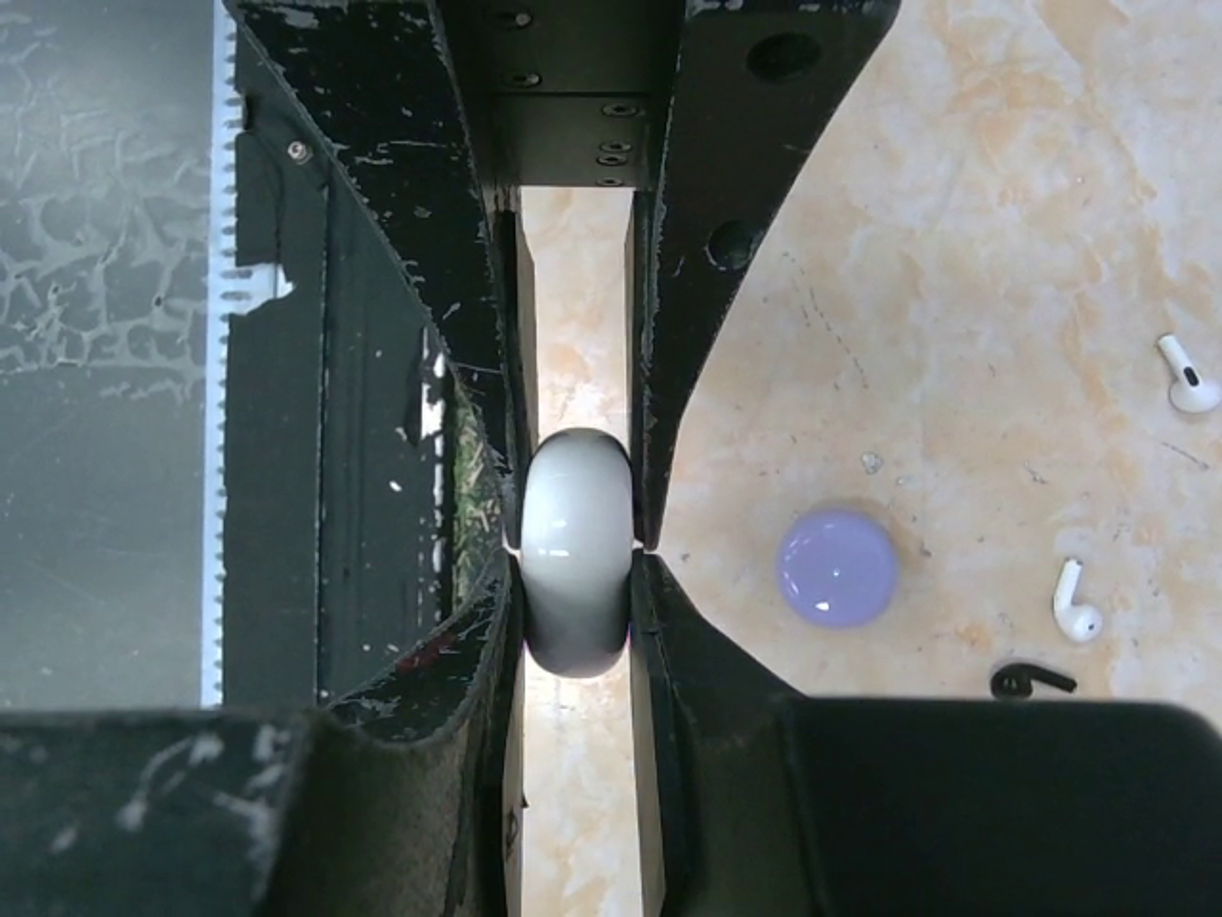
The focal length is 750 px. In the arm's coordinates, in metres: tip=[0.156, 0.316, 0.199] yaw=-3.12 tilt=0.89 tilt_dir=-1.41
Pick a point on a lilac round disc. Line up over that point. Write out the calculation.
Lilac round disc: pixel (837, 564)
Where the gripper would land: (592, 566)
Offset right in the image ≈ 0.072 m
Offset up in the image ≈ -0.019 m
Image right, in the arm's axes = (cos(yaw), sin(yaw)) = (cos(-3.12), sin(-3.12)) = (-1.000, -0.022)
Image up, in the arm's axes = (-sin(yaw), cos(yaw)) = (0.022, -1.000)
Move = offset right × image right + offset up × image up = 0.072 × (-1.000, -0.022) + (-0.019) × (0.022, -1.000) = (-0.072, 0.017) m
New position = tip + move = (0.156, 0.316) + (-0.072, 0.017) = (0.084, 0.333) m
Distance to move = √((-0.072)² + 0.017²) = 0.074 m
Lined up to begin with (within 0.02 m)? 0.074 ≥ 0.02, so no
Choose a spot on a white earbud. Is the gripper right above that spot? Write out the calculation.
White earbud: pixel (1079, 621)
Where the gripper would land: (592, 566)
Offset right in the image ≈ 0.166 m
Offset up in the image ≈ -0.040 m
Image right, in the arm's axes = (cos(yaw), sin(yaw)) = (cos(-3.12), sin(-3.12)) = (-1.000, -0.022)
Image up, in the arm's axes = (-sin(yaw), cos(yaw)) = (0.022, -1.000)
Move = offset right × image right + offset up × image up = 0.166 × (-1.000, -0.022) + (-0.040) × (0.022, -1.000) = (-0.167, 0.036) m
New position = tip + move = (0.156, 0.316) + (-0.167, 0.036) = (-0.011, 0.352) m
Distance to move = √((-0.167)² + 0.036²) = 0.171 m
Lined up (within 0.02 m)? 0.171 ≥ 0.02, so no
